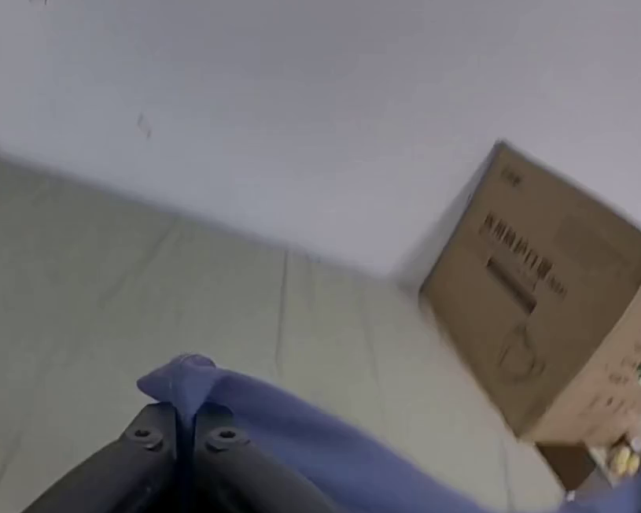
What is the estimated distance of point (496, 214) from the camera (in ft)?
3.88

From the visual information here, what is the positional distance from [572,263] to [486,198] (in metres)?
0.37

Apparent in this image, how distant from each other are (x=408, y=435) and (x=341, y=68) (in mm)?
785

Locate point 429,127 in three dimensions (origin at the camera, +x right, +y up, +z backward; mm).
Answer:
(291, 321, -1118)

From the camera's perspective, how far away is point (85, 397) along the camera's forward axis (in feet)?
1.57

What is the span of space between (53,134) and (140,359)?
0.65 m

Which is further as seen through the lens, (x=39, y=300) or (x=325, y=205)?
(x=325, y=205)

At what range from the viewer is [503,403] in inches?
38.40

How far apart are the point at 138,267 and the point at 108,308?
14.5 cm

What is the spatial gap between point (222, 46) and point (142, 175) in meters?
0.36

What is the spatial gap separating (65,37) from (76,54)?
0.160 feet

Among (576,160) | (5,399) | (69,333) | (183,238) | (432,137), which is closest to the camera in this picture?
(5,399)

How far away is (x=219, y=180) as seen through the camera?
1.05 meters

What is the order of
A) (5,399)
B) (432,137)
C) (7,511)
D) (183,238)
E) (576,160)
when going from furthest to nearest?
(576,160)
(432,137)
(183,238)
(5,399)
(7,511)

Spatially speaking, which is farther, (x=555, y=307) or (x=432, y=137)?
(x=432, y=137)

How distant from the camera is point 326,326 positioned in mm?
917

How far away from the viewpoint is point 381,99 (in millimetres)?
1052

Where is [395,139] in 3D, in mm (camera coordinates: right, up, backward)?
(198, 287, -1111)

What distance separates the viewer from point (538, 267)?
1.01m

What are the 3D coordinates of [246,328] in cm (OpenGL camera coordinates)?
(-12.7, -12.8, -77.9)

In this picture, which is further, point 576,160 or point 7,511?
point 576,160

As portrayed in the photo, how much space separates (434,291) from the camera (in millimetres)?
1330

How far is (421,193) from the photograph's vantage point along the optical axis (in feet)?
3.96
